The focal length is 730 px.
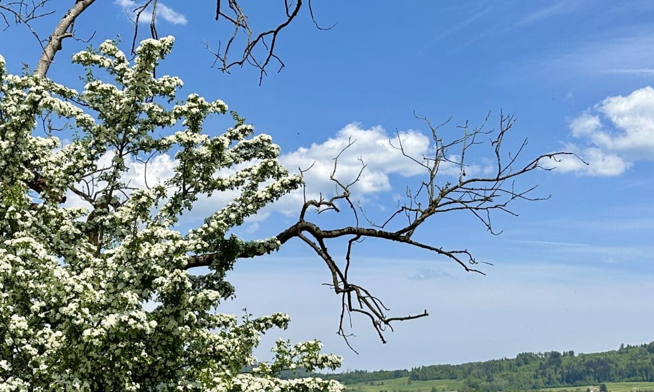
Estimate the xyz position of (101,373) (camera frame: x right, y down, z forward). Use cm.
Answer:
(-121, 96, 372)

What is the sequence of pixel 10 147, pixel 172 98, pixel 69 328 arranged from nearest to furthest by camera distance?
1. pixel 69 328
2. pixel 10 147
3. pixel 172 98

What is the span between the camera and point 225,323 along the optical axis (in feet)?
15.1

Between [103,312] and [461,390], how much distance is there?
6978 cm

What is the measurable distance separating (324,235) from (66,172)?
6.29 ft

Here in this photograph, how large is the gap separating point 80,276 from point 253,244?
124 cm

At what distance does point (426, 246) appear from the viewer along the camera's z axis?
563cm

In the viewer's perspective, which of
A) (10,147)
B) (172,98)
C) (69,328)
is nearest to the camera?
(69,328)

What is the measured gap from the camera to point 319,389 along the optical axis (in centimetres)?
416

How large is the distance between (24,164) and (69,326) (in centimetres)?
166

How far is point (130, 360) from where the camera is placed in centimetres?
367

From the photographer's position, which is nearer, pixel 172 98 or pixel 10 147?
pixel 10 147

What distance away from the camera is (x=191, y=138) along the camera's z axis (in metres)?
4.77

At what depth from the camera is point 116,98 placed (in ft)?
15.9

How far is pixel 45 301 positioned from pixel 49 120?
1741 mm

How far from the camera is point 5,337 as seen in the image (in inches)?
144

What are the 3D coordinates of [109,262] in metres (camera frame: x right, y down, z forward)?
(-1.19, 0.36, 3.84)

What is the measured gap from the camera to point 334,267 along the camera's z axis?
5.66 meters

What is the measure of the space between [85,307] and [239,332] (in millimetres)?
1081

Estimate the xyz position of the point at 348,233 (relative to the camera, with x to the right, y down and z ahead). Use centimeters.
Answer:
(14, 28, 552)

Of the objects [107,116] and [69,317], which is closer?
[69,317]

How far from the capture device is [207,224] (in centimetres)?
456
